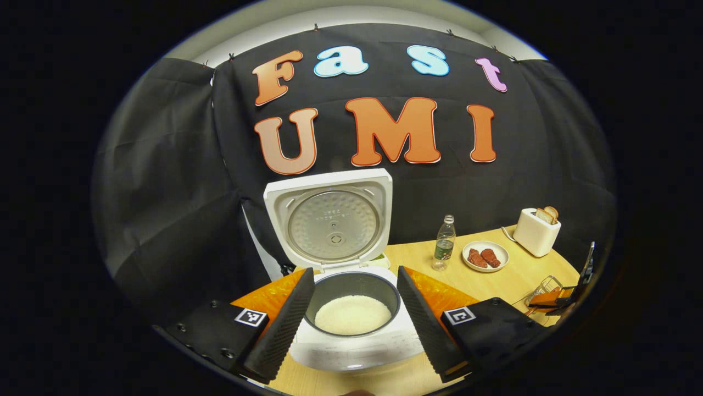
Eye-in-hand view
What's the as-the-crow-flies distance from pixel (212, 172) to pixel (228, 218)?
(A) 27.4cm (B) 125.0cm (C) 58.6cm
(A) 27.4cm
Is pixel (228, 218) in excess of 57cm from the lens?
(A) No (B) Yes
(B) Yes
which one closer to camera, pixel (362, 159) or pixel (241, 194)?
(A) pixel (241, 194) (B) pixel (362, 159)
(B) pixel (362, 159)
How far does pixel (211, 166) lie from the point of view of this shot?
(A) 25.0cm (B) 39.9cm (C) 63.6cm (D) 101.3cm
(C) 63.6cm
Q: distance between pixel (362, 159) and pixel (211, 166)?
(A) 71.8cm (B) 177.9cm (C) 113.0cm
(A) 71.8cm
Is pixel (374, 78) farther from the camera than pixel (212, 172)?
(A) Yes (B) No
(B) No
